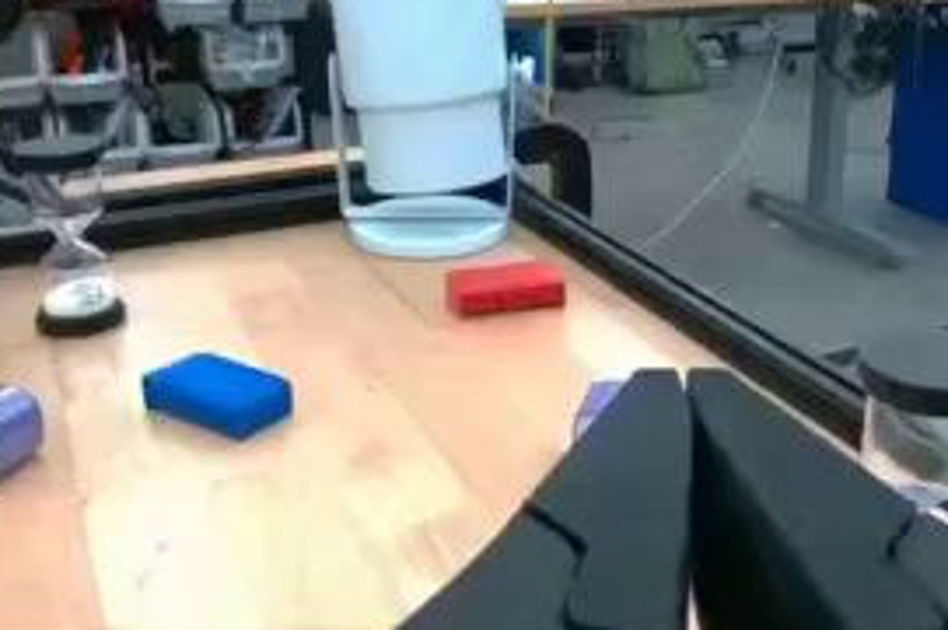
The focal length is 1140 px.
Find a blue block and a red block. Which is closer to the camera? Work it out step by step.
Blue block: pixel (208, 390), depth ≈ 50.4 cm
Red block: pixel (487, 288), depth ≈ 62.7 cm
Depths: 50.4 < 62.7
Closer to the camera: blue block
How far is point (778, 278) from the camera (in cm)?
293.9
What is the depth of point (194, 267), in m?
0.699
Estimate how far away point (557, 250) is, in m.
0.726
